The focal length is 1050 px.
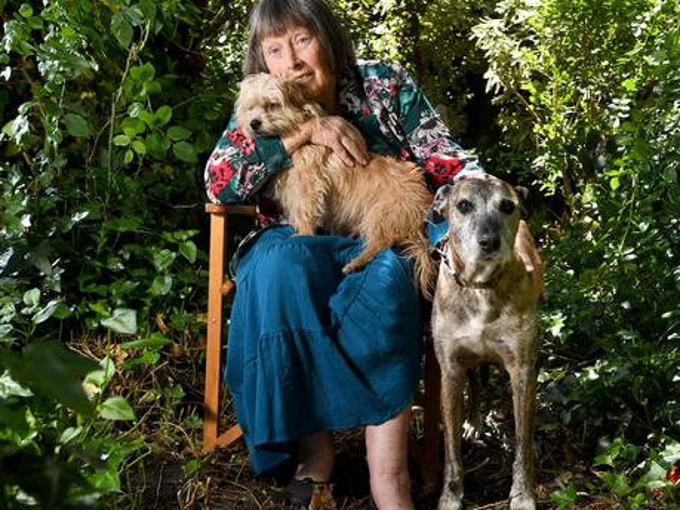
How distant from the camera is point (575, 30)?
18.9 feet

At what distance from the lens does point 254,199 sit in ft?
11.6

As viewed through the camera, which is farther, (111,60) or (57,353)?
(111,60)

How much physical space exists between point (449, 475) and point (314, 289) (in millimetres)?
671

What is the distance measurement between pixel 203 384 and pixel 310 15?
1.50 m

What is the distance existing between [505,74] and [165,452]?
12.1ft

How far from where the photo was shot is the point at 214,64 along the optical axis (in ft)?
15.8

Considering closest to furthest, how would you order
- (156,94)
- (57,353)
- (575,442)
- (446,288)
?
(57,353)
(446,288)
(575,442)
(156,94)

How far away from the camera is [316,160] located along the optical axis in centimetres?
335

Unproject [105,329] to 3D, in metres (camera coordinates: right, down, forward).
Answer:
(-0.88, 0.28, 4.01)

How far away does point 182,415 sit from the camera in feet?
12.6

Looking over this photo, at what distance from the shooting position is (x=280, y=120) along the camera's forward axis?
3.29 m

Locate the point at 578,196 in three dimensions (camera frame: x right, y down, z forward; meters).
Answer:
(1.22, -0.30, 5.33)

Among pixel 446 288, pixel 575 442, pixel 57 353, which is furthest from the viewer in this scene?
pixel 575 442

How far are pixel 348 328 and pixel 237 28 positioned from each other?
305 cm

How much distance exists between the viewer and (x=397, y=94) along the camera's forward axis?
3.43 meters

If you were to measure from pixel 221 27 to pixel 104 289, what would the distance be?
180 cm

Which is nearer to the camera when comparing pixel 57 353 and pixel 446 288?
pixel 57 353

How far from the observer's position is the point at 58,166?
3865 mm

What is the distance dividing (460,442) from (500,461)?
20.4 inches

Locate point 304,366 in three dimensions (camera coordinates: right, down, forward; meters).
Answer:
(-0.10, 0.32, 2.98)

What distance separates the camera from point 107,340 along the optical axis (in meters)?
3.85

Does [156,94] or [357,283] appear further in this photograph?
[156,94]
